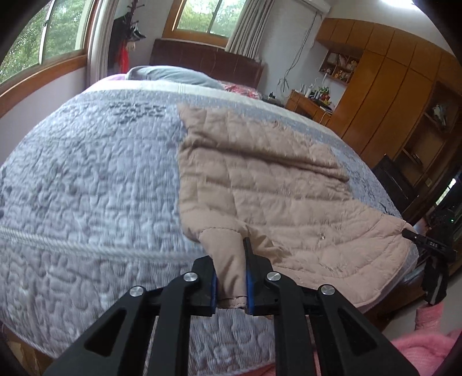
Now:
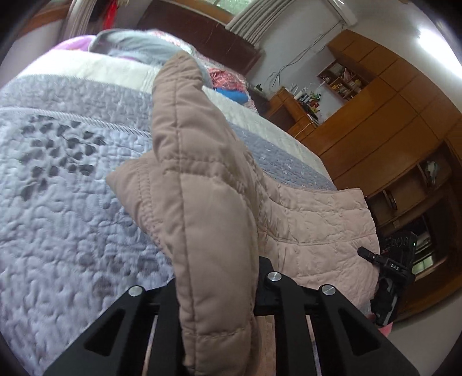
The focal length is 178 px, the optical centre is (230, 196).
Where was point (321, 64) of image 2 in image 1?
[318, 58]
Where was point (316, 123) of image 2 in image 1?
[330, 112]
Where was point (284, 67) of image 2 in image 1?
[288, 71]
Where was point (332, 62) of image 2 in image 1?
[326, 54]
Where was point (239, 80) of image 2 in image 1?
[252, 93]
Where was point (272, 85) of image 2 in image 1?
[283, 91]
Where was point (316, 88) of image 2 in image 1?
[321, 82]
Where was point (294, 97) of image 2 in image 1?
[305, 96]
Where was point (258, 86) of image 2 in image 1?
[271, 94]
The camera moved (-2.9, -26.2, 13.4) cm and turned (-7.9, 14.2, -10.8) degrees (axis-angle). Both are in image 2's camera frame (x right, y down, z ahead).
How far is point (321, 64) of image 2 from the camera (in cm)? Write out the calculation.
In image 1: (318, 58)
Lens distortion: too large to triangulate
Depth ≈ 212.3 cm
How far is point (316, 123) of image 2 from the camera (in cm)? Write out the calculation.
In image 1: (330, 112)
Lens distortion: too large to triangulate
Depth ≈ 210.6 cm
